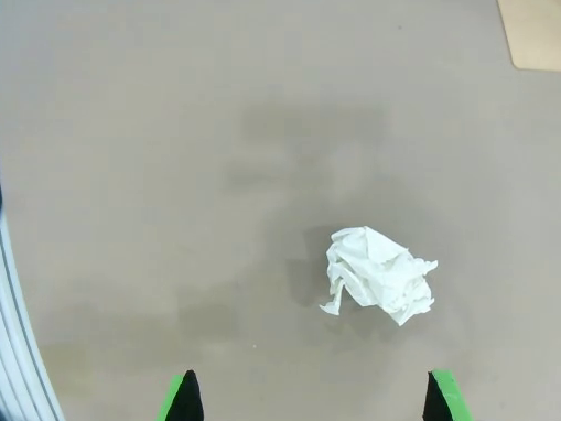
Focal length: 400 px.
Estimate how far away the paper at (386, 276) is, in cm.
21.8
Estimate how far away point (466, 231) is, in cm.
22.9
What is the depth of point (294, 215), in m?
0.223
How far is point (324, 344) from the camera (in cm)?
23.8
